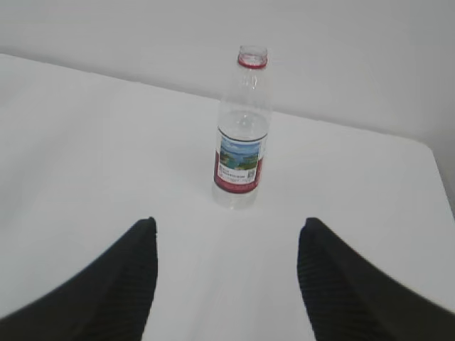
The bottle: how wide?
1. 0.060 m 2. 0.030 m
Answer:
1.
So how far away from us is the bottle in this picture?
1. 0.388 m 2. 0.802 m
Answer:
1.
